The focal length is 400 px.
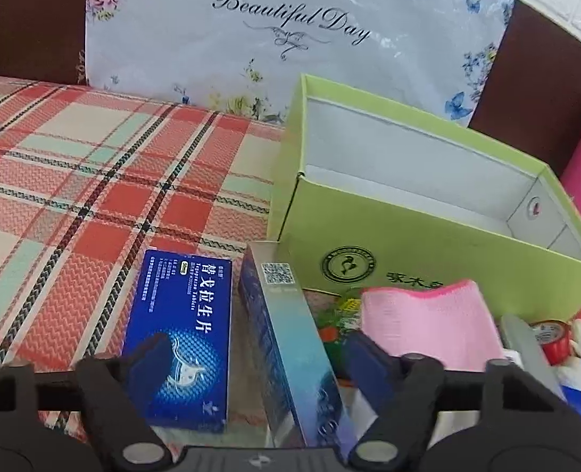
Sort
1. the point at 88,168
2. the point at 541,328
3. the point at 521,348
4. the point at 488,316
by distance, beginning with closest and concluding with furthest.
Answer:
the point at 488,316 → the point at 521,348 → the point at 541,328 → the point at 88,168

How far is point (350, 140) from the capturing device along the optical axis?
14.07 inches

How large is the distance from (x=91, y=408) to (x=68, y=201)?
248mm

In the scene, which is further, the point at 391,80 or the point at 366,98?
the point at 391,80

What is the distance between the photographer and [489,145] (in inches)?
13.73

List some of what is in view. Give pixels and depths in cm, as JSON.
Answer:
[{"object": "pink cloth", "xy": [430, 323], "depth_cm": 18.9}, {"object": "open green box", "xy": [430, 249], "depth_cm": 23.5}, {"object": "plaid sheet", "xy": [15, 222], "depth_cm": 24.0}, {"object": "tall blue carton", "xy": [291, 355], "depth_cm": 16.5}, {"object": "blue medicine box", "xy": [182, 339], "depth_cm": 19.4}]

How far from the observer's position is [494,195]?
38.8 centimetres

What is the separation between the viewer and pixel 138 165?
324 millimetres

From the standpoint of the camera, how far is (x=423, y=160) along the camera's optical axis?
36.5 cm

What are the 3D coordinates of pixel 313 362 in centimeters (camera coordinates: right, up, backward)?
(1.0, -5.4, -16.5)

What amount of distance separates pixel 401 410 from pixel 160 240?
22.8 cm

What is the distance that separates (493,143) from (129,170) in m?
0.341

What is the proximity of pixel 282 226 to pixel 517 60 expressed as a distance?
38.5cm

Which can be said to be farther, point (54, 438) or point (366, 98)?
point (366, 98)

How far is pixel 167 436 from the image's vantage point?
17.3cm

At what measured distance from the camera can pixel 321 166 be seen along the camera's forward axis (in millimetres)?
378

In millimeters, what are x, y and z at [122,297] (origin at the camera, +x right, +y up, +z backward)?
(-103, -38, -226)

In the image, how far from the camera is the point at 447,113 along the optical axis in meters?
0.441
